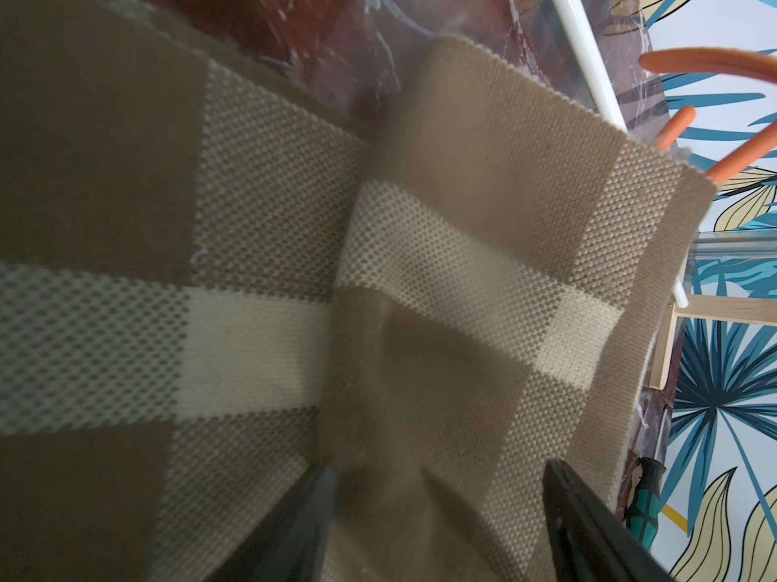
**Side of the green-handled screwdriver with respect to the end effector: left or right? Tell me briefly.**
The green-handled screwdriver? right.

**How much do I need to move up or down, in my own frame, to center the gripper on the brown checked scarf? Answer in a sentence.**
Shift 4.5 centimetres up to line up.

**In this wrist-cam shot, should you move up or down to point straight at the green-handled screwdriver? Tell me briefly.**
In the picture, down.

